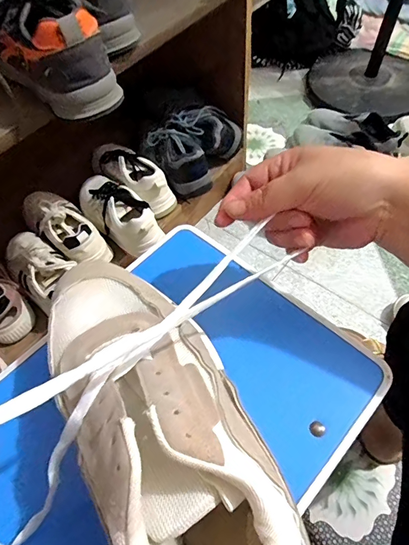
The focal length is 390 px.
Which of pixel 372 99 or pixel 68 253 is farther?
pixel 372 99

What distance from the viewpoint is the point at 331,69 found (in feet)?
4.039

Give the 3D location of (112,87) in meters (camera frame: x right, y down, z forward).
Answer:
(-0.111, -0.223, 0.465)

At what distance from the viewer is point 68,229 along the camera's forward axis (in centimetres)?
75.6

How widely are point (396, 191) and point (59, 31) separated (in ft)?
1.194

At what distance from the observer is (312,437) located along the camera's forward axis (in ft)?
0.922

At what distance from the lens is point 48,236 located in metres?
0.748

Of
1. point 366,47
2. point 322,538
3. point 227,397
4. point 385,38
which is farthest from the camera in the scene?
point 366,47

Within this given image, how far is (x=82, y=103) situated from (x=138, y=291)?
27.8 centimetres

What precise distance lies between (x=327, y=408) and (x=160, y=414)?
0.488 ft

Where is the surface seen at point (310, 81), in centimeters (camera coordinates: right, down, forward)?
(33.6, -60.6, 122.3)

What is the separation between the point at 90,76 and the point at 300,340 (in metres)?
0.365

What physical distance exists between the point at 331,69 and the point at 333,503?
1207 millimetres

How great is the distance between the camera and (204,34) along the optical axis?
0.799m

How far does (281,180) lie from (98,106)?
311 mm

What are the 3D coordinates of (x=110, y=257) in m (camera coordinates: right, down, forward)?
(-0.186, -0.030, 0.762)

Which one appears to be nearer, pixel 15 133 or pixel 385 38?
pixel 15 133

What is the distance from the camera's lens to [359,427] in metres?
0.284

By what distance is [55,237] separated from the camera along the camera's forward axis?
73.7cm

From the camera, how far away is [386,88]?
1.143m

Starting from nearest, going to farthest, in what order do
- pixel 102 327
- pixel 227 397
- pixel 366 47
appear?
pixel 227 397 → pixel 102 327 → pixel 366 47

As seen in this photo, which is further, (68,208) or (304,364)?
(68,208)

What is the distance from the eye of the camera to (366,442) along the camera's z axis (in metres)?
0.652
